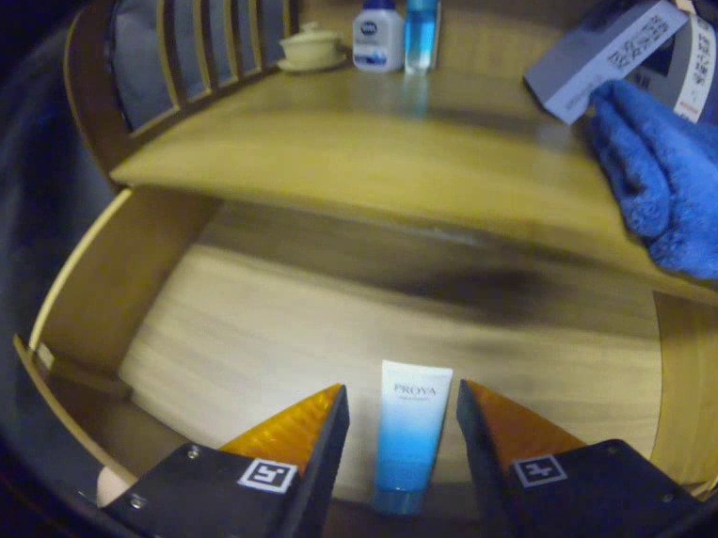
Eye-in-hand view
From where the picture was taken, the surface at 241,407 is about 19 cm away.
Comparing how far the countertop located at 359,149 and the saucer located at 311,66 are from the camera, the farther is the saucer.
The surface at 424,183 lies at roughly 15 cm from the camera.
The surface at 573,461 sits 5 cm from the camera.
